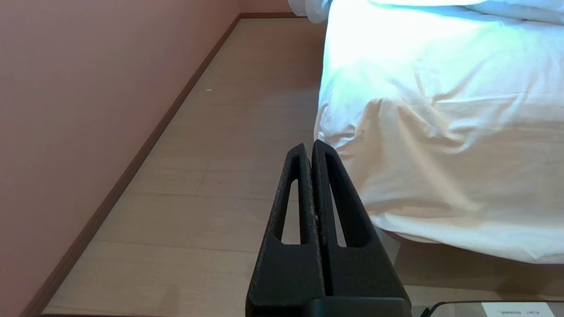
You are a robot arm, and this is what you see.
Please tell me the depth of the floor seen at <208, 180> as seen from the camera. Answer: around 103.6 centimeters
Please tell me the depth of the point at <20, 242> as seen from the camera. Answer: around 67.9 centimeters
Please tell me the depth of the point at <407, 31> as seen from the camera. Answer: around 49.9 centimeters
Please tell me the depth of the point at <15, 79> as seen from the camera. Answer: around 64.9 centimeters
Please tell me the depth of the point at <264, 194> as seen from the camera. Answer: around 98.3 centimeters
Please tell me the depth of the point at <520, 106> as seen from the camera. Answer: around 39.0 centimeters
